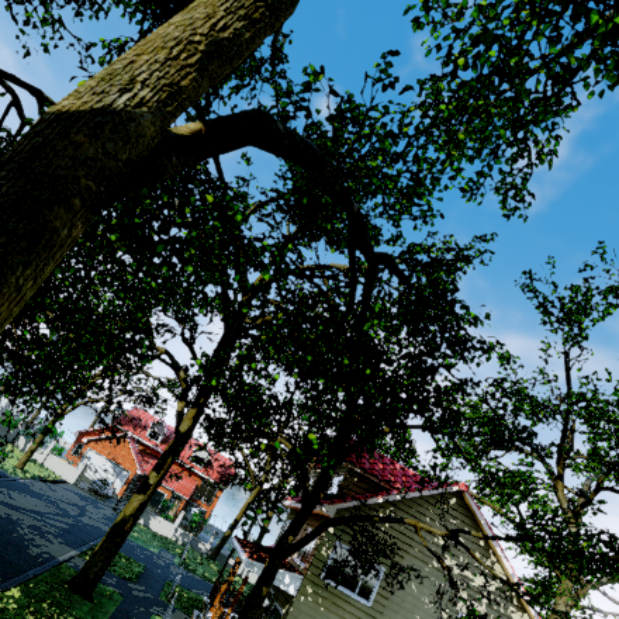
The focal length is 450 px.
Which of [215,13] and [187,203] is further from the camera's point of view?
[187,203]

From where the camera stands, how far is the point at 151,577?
20.6 metres

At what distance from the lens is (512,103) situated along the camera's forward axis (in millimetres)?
9651

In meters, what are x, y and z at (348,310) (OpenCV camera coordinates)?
(0.65, 0.06, 8.63)

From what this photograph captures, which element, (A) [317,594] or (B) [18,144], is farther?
(A) [317,594]

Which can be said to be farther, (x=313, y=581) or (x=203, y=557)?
(x=203, y=557)

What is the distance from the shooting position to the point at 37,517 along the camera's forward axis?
19.8 m

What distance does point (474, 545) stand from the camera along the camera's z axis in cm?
1704

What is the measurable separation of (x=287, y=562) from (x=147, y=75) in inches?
759

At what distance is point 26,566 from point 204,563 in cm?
2080

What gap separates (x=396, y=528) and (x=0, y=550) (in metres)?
13.9

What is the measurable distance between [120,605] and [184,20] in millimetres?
17944

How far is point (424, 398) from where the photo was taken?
11.9 metres

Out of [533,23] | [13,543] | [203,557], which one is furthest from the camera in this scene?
[203,557]

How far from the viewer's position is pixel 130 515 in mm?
15140

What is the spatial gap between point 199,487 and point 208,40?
5312cm

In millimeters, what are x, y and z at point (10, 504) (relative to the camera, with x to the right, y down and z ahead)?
(-14342, 9331, 19224)

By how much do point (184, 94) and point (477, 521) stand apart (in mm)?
18473

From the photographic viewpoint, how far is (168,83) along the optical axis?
3140 millimetres

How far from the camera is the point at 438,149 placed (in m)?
19.3

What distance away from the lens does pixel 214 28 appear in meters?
3.45

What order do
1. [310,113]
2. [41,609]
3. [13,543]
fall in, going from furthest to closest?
[13,543] → [41,609] → [310,113]

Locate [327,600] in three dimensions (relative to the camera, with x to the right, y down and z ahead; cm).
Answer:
(52, 1020, 1512)
